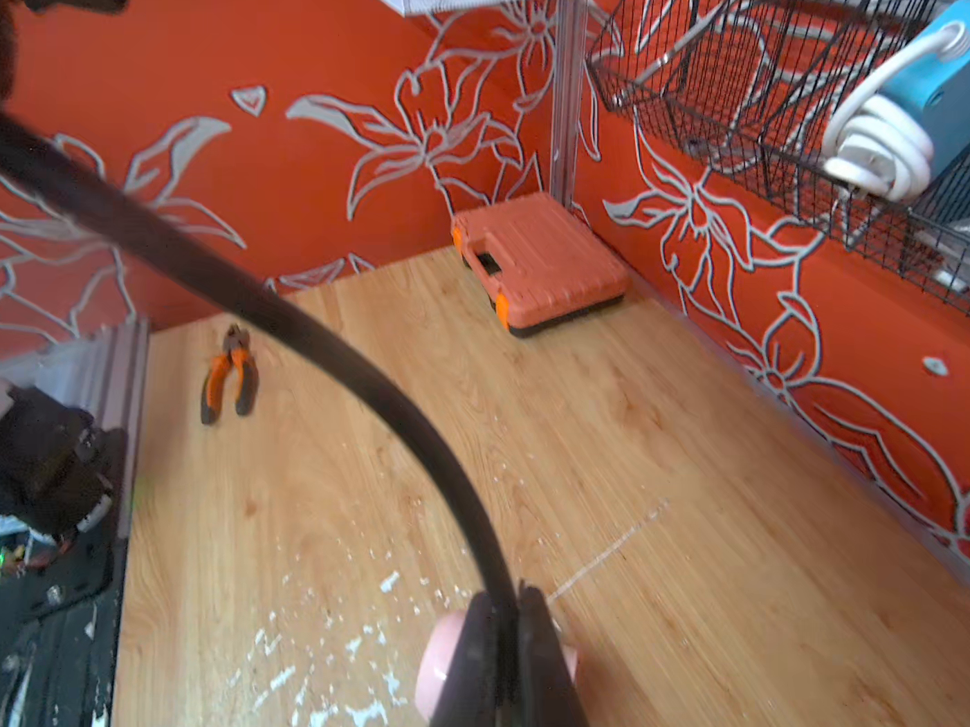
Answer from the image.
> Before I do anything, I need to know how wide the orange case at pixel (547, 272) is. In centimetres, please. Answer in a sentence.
The estimated width of the orange case at pixel (547, 272) is 19.5 centimetres.
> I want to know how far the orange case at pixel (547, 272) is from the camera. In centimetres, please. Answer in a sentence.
The depth of the orange case at pixel (547, 272) is 67.0 centimetres.
